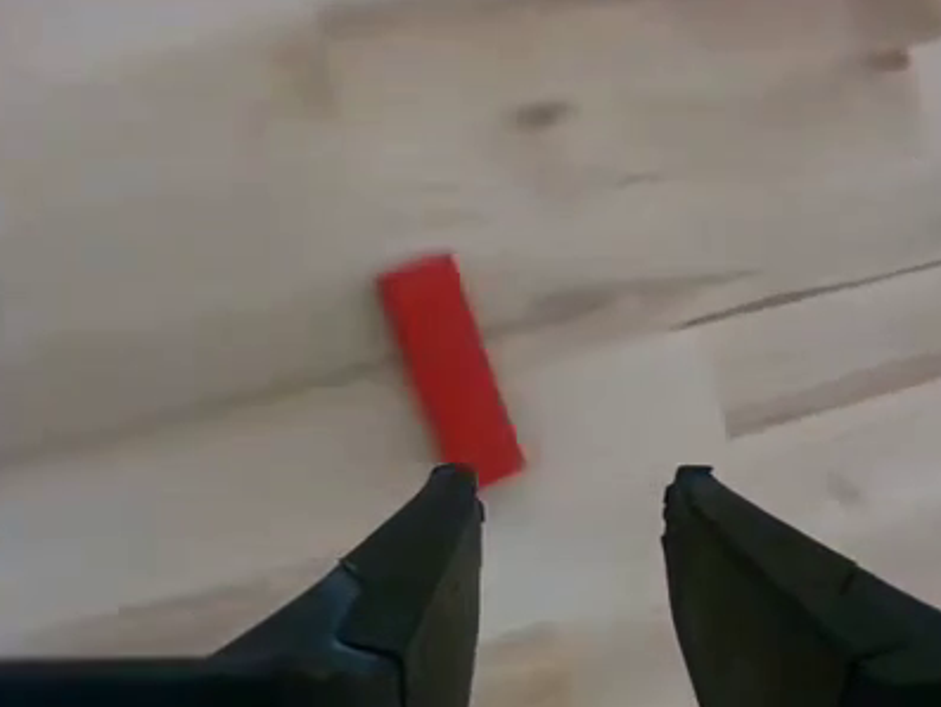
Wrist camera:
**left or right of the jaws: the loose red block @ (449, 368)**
left

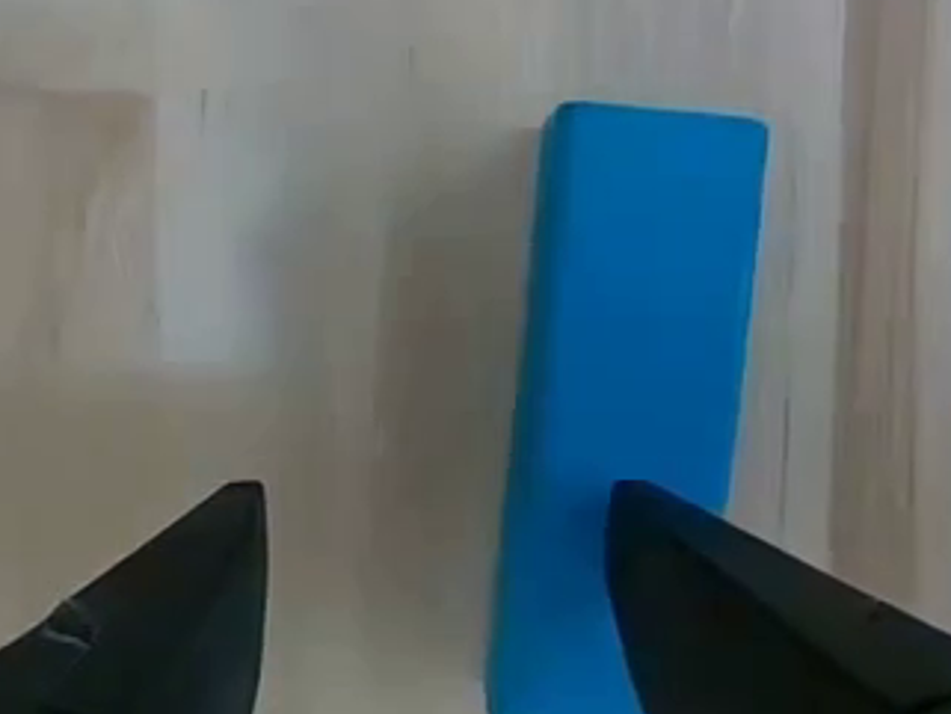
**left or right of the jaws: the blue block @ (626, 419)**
right

